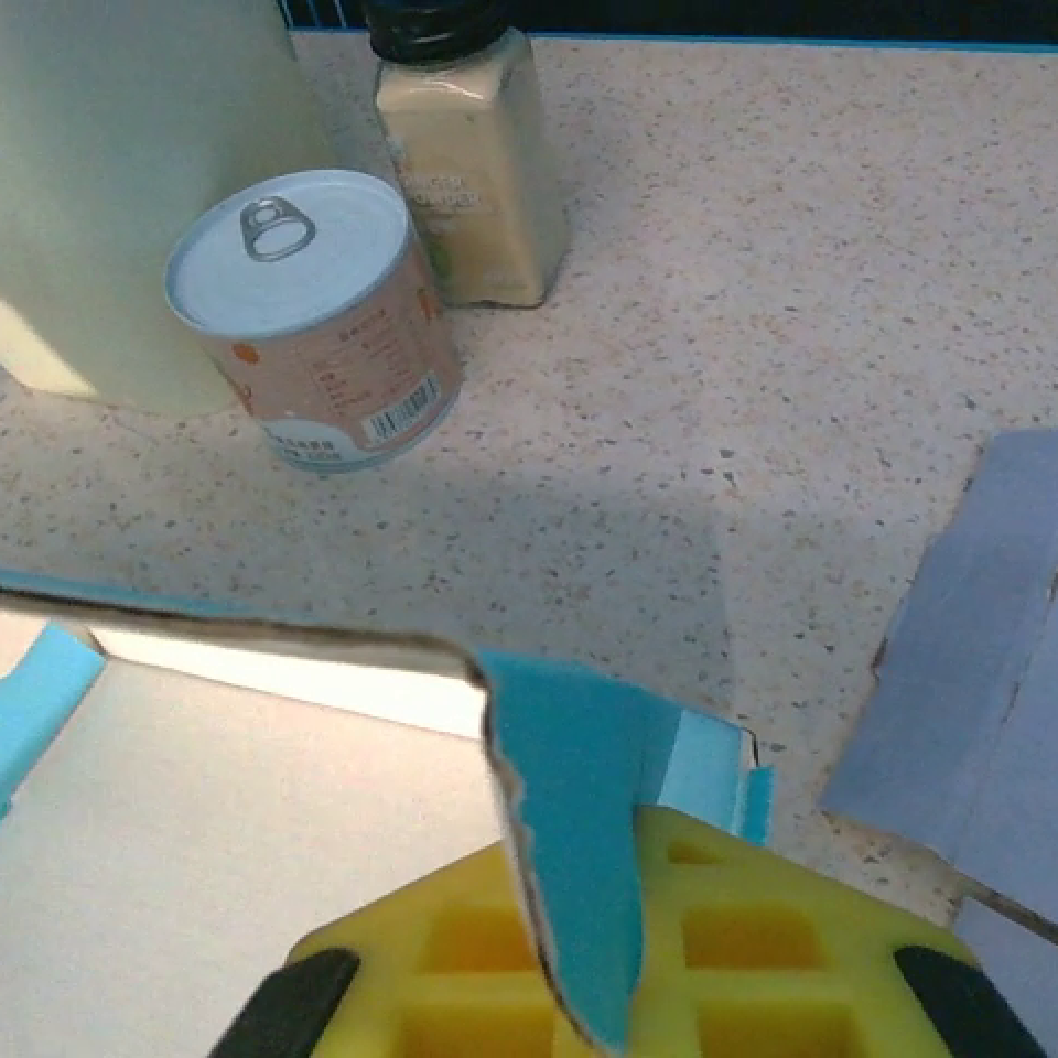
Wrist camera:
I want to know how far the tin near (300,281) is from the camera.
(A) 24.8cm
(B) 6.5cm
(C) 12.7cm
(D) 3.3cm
(A) 24.8cm
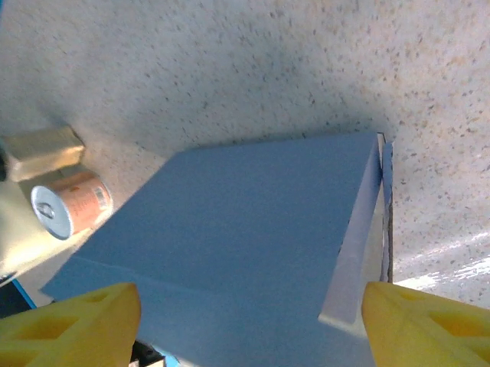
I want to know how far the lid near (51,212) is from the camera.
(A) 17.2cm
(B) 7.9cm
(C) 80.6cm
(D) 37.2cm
(D) 37.2cm
